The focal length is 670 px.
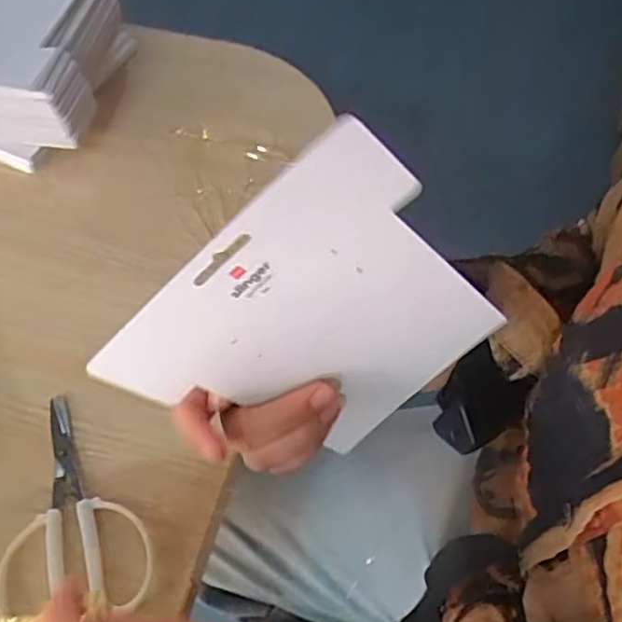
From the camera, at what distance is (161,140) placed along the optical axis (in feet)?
1.93

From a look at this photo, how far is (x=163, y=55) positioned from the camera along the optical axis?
645 millimetres

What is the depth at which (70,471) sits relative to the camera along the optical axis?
0.42 m

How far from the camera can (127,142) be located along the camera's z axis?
0.59 m

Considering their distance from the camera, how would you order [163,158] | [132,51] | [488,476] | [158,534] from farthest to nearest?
[132,51] → [163,158] → [488,476] → [158,534]

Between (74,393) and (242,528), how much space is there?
238 millimetres

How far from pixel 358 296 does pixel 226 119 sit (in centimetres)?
34.5

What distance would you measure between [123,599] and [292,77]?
487 mm

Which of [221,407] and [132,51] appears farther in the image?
[132,51]

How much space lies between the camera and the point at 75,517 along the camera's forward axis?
402 millimetres

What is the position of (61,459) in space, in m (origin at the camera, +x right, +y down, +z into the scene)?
(-0.158, 0.094, 0.423)

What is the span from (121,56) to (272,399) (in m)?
0.43

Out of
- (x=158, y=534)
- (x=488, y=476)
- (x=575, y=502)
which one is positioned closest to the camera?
(x=575, y=502)

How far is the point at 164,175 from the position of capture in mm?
566

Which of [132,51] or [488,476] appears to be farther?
[132,51]

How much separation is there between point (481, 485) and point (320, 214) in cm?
31.6

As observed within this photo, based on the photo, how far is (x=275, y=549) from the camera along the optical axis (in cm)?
60.6

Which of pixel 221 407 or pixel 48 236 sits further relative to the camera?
pixel 48 236

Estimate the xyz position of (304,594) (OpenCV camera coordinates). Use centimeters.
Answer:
(-0.6, 25.6, 60.5)

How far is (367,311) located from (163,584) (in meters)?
0.20

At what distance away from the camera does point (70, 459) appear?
42.4 centimetres

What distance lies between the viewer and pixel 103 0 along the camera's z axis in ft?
2.09

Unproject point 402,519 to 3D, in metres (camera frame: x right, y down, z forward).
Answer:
(0.080, 0.182, 0.581)
